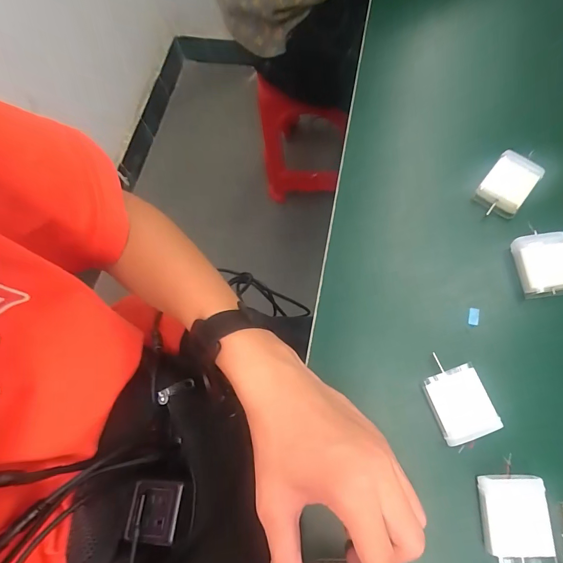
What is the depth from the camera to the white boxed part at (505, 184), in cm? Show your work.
Edges: (527, 158), (486, 215)
Real size across the line of sight ≈ 6.5 cm
Size in the image = √((527 - 486)² + (215 - 158)²) = 70 px
Focal length ≈ 350 px
Depth = focal length × real size / size in the image = 350 × 6.5 / 70 = 32.5 cm
